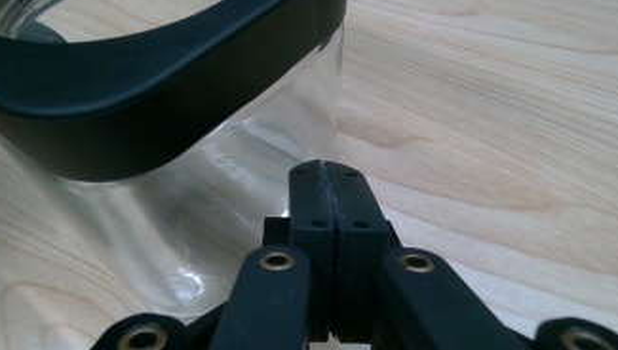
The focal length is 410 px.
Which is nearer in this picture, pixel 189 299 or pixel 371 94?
pixel 189 299

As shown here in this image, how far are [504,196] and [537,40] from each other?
10.0 centimetres

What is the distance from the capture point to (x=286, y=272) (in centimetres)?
7.0

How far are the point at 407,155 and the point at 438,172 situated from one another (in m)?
0.013

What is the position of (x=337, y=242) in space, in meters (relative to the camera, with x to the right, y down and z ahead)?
(0.006, 0.013, 0.082)

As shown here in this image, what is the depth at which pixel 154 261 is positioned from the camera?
13.2cm

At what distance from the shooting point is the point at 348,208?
0.087 metres

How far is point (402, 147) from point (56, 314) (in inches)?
5.18

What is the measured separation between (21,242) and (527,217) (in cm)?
17.3

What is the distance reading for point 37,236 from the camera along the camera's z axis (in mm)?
138

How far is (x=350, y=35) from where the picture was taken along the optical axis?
0.682 feet

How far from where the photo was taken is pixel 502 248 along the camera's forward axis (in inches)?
5.34

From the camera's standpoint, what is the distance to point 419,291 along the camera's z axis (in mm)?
65

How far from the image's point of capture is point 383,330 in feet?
0.244

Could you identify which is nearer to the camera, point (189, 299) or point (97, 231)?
point (189, 299)

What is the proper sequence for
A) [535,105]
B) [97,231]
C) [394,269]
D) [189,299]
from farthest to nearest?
[535,105] > [97,231] > [189,299] > [394,269]

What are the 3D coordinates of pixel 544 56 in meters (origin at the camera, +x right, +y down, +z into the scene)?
(0.108, -0.055, 0.196)

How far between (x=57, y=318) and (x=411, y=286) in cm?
11.0

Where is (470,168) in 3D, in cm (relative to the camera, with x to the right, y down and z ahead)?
(5.9, -0.2, 15.6)

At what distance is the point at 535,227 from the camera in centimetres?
14.0

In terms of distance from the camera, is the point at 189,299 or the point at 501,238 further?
the point at 501,238

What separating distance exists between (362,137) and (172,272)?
8.7cm

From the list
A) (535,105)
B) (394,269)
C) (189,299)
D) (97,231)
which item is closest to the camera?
(394,269)
